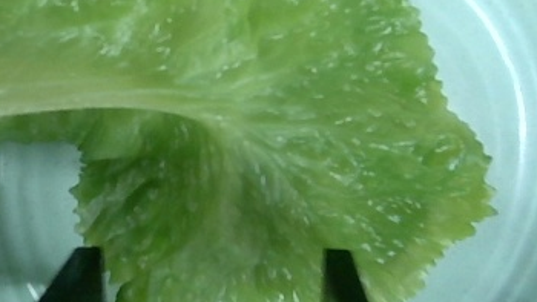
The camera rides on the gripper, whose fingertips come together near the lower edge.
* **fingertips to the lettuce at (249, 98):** 61 millimeters.
